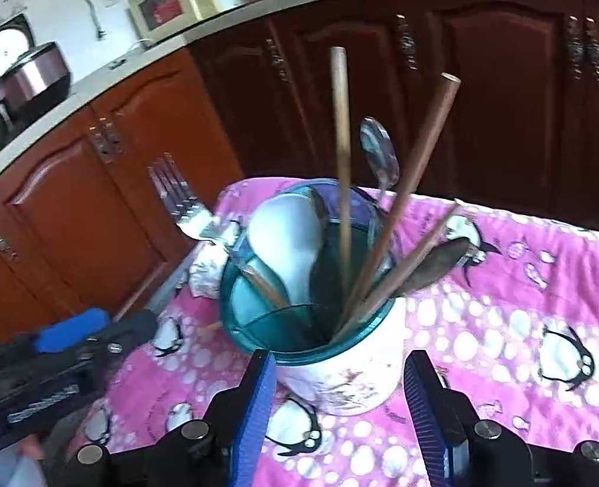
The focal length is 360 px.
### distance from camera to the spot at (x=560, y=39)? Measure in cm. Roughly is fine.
53 cm

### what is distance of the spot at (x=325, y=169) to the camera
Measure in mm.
1224 mm

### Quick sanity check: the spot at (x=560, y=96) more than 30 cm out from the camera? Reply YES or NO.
YES

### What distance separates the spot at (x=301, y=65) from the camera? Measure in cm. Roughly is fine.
97 cm

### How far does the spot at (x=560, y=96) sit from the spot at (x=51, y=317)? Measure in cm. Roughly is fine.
149 cm

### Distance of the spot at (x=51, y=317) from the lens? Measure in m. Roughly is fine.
0.92 m

